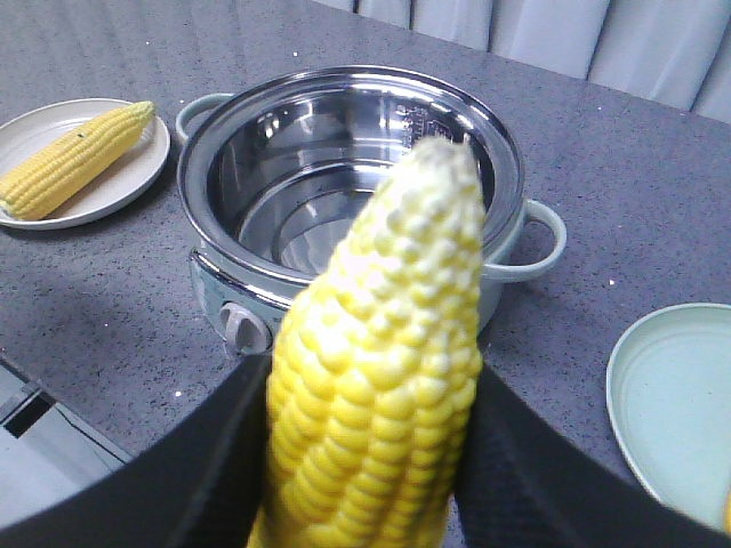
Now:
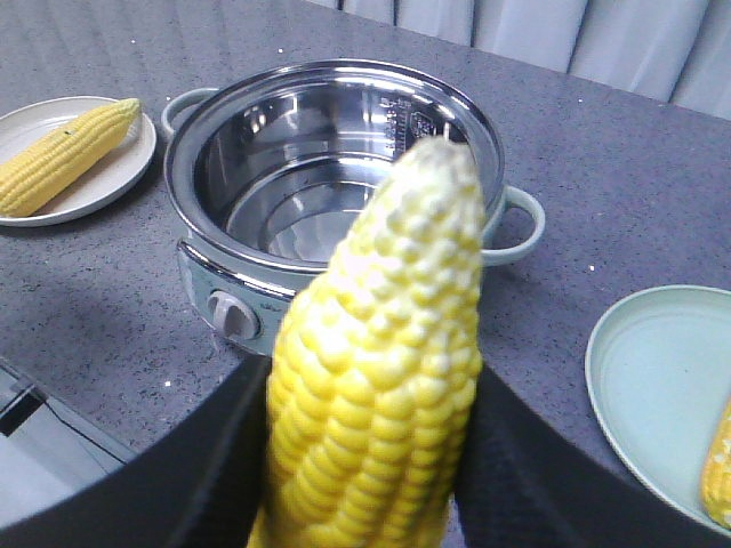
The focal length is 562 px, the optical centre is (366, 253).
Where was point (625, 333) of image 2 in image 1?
[645, 351]
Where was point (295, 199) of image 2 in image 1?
[308, 206]
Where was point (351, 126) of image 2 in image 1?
[367, 132]
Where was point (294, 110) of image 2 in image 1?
[309, 115]
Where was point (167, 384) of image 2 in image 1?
[177, 394]
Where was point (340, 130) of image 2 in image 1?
[356, 137]
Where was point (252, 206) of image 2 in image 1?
[265, 213]
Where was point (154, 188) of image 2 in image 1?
[167, 193]
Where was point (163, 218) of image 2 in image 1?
[176, 223]
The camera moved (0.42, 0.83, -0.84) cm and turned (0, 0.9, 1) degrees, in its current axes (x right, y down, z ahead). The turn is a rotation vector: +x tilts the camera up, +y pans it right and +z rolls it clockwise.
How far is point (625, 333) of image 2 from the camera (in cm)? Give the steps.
In image 1: (645, 351)
Lens distortion: small
Without the rotation = (645, 351) rotated by (0, -0.9, -1) degrees = (636, 345)
Parallax in y = 345 - 333 = 12 px
Pixels from centre = 345 - 253 = 92 px
Depth = (focal length * move down - pixels from centre * move ahead) / parallax = (562 * 0.83 - 92 * (-0.84)) / 12 = (466.46 - (-77.28)) / 12 = 543.74 / 12 = 45.3 cm
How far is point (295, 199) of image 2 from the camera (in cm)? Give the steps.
In image 1: (308, 206)
Lens distortion: small
Without the rotation = (308, 206) rotated by (0, -0.9, -1) degrees = (298, 207)
Parallax in y = 207 - 199 = 8 px, too small to triangulate
Depth by eye: about 51.1 cm
